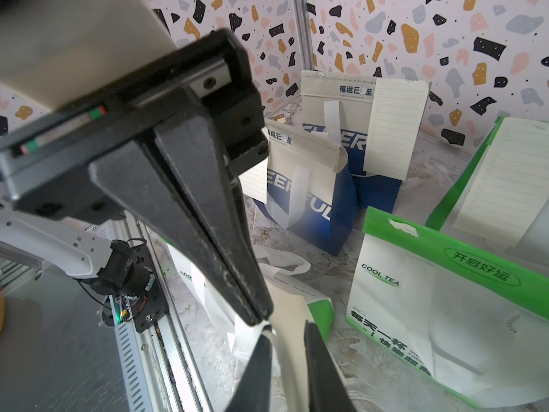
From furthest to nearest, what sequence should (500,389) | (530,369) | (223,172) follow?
(500,389) → (530,369) → (223,172)

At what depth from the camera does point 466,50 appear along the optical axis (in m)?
0.425

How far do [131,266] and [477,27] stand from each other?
0.803 metres

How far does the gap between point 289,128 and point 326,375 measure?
0.284 meters

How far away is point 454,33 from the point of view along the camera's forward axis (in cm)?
42.7

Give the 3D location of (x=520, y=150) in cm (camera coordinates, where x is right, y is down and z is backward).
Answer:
(27.3, -5.7, -23.6)

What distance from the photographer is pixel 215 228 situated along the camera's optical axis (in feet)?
0.283

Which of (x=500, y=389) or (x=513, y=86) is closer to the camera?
(x=500, y=389)

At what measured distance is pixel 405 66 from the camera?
1.788ft

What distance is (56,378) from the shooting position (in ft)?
1.660

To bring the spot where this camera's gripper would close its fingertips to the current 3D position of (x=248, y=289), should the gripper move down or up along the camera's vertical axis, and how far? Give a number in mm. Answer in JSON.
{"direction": "up", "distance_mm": 21}

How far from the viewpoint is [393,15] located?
504mm

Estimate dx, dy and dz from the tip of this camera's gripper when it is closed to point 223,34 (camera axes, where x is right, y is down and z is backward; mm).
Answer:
(-28, -116, -2)

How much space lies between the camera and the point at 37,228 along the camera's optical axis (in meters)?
0.355

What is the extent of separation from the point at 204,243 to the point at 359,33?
72.6 centimetres

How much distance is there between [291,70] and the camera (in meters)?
0.822

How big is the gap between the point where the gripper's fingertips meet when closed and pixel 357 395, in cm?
36.3

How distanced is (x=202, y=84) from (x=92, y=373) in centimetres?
62.8

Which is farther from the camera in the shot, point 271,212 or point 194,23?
point 194,23

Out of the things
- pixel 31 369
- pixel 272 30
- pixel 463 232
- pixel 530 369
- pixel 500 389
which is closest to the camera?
pixel 530 369

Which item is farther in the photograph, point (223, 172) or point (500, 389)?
point (500, 389)

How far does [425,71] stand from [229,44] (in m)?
0.604

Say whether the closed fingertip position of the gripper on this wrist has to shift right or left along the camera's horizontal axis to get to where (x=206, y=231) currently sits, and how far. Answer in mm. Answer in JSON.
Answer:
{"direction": "left", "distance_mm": 33}

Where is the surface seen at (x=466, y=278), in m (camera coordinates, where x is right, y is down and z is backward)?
(0.164, 0.058, -0.185)

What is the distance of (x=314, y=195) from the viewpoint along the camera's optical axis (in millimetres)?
334

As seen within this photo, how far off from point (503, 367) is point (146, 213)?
306 mm

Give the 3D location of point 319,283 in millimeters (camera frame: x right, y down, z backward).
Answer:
(92, 143, -455)
